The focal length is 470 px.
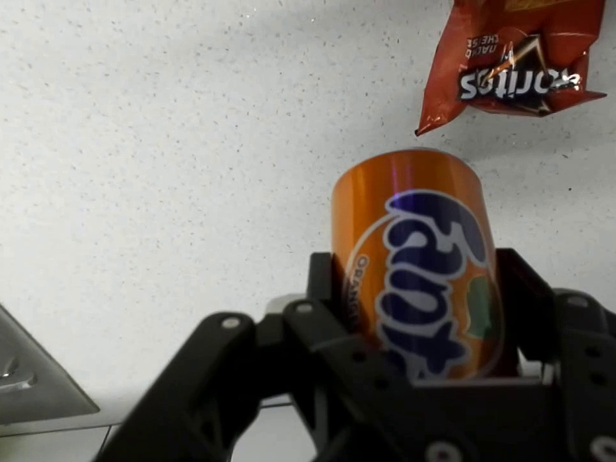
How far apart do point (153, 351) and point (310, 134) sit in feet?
1.185

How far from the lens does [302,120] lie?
1.262 feet

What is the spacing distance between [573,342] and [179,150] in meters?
0.367

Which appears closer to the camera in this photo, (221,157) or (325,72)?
(325,72)

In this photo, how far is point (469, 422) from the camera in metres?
0.085

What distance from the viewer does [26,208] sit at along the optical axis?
1.509 feet

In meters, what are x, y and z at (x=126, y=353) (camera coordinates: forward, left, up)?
(0.596, 0.226, -0.153)

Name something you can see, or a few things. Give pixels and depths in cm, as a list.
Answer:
- packet (514, 60): 28.9 cm
- can (415, 256): 13.4 cm

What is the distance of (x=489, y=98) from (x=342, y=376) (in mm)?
268

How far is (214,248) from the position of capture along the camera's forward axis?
0.478 m

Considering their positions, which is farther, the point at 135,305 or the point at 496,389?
the point at 135,305

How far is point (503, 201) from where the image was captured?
423mm

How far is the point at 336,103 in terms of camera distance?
0.374 m

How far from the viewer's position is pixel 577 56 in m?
0.284

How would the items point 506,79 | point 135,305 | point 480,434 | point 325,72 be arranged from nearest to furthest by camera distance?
1. point 480,434
2. point 506,79
3. point 325,72
4. point 135,305

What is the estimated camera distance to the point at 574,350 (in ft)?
0.304

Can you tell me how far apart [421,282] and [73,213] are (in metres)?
0.421

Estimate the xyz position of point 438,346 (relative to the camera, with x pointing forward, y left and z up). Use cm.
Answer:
(12.2, -3.4, -3.0)
